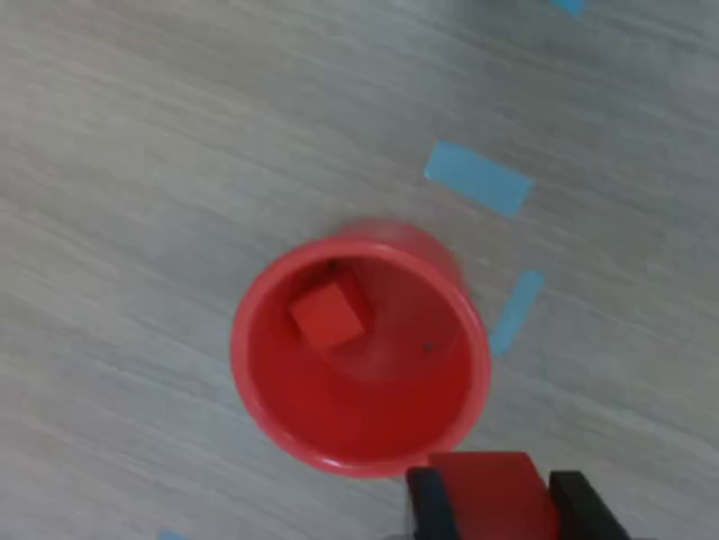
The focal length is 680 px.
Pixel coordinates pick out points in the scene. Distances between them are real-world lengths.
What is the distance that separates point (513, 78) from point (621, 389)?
145 mm

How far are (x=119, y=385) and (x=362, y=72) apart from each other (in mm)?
200

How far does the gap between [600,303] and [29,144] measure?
271 millimetres

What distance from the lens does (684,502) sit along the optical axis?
0.321 metres

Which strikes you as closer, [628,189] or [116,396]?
[628,189]

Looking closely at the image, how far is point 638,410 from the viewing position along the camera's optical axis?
12.27 inches

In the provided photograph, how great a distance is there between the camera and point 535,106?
0.926ft

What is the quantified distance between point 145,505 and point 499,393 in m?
0.202

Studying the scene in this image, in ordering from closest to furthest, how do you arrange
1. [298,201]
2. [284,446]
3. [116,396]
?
[284,446] → [298,201] → [116,396]

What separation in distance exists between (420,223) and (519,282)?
51mm

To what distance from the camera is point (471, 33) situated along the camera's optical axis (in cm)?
27.8

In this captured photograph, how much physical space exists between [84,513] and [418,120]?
0.281 meters

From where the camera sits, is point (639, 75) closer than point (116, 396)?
Yes

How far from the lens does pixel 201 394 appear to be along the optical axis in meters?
0.349

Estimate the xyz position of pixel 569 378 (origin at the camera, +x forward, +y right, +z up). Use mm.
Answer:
(313, 96, -48)

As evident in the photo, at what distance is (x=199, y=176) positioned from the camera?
31.5 cm

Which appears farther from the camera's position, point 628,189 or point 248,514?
point 248,514

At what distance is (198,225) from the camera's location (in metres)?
0.323

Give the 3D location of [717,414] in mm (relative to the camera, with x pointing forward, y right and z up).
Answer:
(306, 158, -63)

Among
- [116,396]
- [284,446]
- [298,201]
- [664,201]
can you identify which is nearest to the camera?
[284,446]

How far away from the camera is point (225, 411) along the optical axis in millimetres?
349

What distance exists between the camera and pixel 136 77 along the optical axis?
0.307 metres

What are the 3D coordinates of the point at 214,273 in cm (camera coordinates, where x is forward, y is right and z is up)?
(32.8, -6.9, -0.1)
